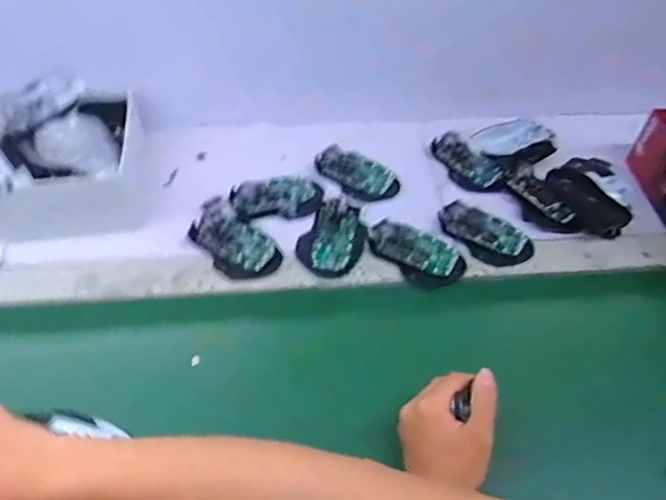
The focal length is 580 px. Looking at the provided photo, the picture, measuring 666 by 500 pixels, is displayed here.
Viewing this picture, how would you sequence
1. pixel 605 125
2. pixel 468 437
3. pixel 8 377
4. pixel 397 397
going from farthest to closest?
pixel 605 125 > pixel 397 397 > pixel 8 377 > pixel 468 437

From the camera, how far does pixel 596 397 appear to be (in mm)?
681

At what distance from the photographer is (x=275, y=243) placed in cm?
67.5

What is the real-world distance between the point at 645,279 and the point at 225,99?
1.994ft

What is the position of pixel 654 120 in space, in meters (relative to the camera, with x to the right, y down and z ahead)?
(0.403, -0.162, 0.728)

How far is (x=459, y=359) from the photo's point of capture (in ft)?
2.188

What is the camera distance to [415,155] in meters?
0.776

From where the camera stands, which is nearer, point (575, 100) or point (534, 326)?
point (534, 326)

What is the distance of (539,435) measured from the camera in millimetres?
699

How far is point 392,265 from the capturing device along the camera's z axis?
0.660m

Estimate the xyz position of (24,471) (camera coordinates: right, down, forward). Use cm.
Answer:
(-22.4, 16.0, 42.1)

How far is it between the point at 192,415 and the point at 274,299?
139 millimetres

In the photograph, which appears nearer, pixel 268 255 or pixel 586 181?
pixel 268 255

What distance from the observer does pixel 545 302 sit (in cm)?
66.0

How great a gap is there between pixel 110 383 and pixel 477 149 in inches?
20.65

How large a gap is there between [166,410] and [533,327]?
415 mm

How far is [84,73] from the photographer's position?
80.9 centimetres

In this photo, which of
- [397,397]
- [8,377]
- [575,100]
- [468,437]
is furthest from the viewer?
[575,100]

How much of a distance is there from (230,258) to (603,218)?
0.443 meters

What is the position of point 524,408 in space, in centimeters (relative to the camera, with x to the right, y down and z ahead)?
(23.1, 19.1, 70.0)

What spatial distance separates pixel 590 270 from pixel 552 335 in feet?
0.281

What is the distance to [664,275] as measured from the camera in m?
0.660

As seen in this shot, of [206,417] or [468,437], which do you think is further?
[206,417]
